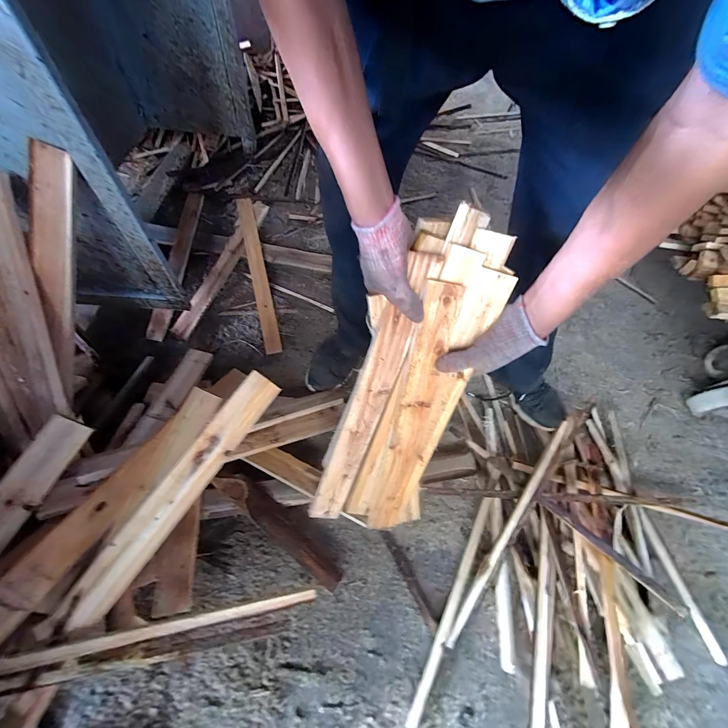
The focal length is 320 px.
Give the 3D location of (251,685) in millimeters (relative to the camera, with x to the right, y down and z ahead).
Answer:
(-187, 534, 531)

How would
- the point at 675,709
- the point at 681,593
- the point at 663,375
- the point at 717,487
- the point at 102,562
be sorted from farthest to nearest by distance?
the point at 663,375 → the point at 717,487 → the point at 681,593 → the point at 675,709 → the point at 102,562

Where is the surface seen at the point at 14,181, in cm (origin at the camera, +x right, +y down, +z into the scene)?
(-50.0, -26.1, 45.8)

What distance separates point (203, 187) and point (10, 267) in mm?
782

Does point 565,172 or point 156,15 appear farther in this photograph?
point 156,15

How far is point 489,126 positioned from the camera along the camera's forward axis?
1507mm

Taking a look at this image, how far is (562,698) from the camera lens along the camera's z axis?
1.876 ft

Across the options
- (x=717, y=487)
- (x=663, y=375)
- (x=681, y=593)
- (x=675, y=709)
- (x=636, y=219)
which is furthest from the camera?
(x=663, y=375)

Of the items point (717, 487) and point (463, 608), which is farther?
point (717, 487)

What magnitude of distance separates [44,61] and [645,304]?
1500 mm

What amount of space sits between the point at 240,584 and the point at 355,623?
22.5 centimetres

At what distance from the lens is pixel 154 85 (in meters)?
0.928

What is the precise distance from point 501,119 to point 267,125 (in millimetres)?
1095

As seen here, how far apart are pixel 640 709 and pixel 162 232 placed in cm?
146.7

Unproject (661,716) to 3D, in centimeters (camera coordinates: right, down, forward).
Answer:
(53.8, 63.8, 57.8)

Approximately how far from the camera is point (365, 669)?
0.562 metres

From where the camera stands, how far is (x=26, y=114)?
0.397m

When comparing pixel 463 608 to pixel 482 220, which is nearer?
pixel 482 220

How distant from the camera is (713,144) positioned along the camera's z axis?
0.238 m

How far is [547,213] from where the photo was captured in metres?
0.477

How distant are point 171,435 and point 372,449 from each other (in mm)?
320

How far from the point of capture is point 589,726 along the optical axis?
0.555 metres

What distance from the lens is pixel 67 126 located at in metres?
0.396
